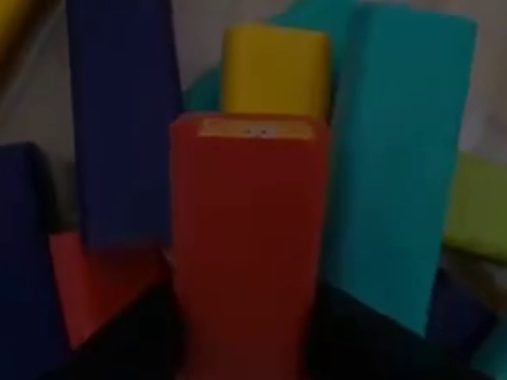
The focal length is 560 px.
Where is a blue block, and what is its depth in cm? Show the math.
Location: (127, 84)
Endpoints: (71, 91), (181, 84)
Apparent span = √((181 − 71)² + (91 − 84)²) = 110 px
Actual span ≈ 2.3 cm
Distance from the camera = focal length × actual span / apparent span = 560 × 2.3 / 110 = 11.7 cm
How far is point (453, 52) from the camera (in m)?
0.106
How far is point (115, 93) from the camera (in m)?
0.116
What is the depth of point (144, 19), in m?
0.121
